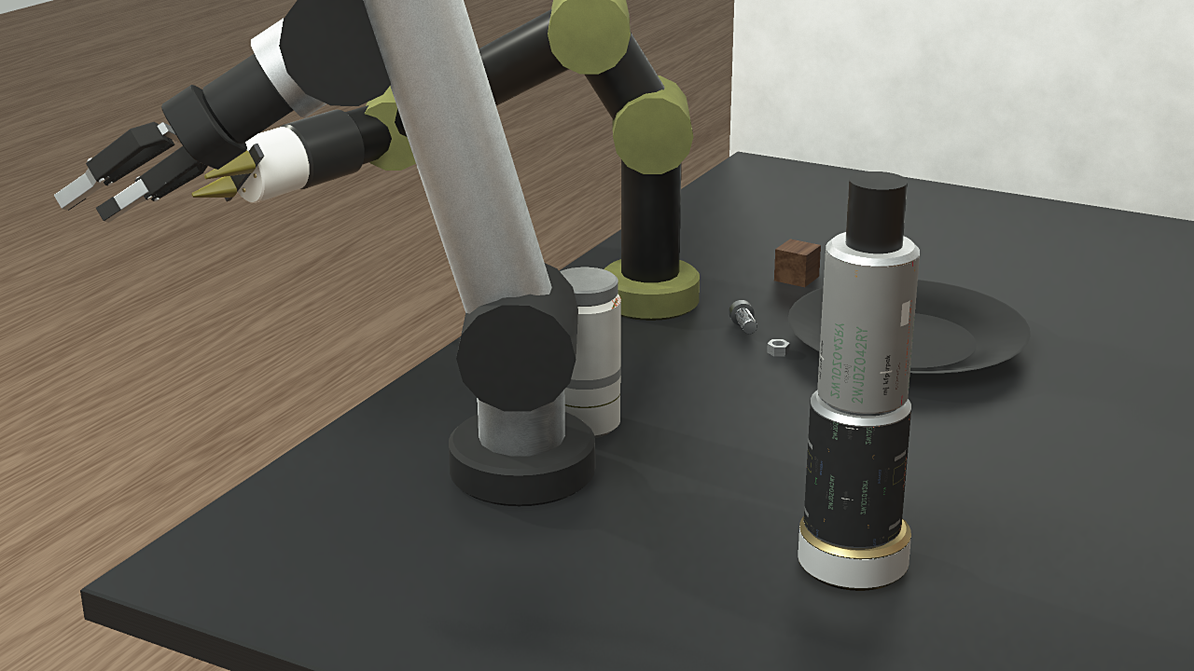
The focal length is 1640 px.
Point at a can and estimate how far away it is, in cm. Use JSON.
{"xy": [867, 328], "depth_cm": 115.3}
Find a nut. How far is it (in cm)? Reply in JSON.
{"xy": [778, 348], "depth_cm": 162.4}
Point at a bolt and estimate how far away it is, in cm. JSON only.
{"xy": [743, 316], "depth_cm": 167.2}
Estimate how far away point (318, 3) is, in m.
1.237
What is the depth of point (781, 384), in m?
1.570
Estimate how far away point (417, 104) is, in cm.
124.6
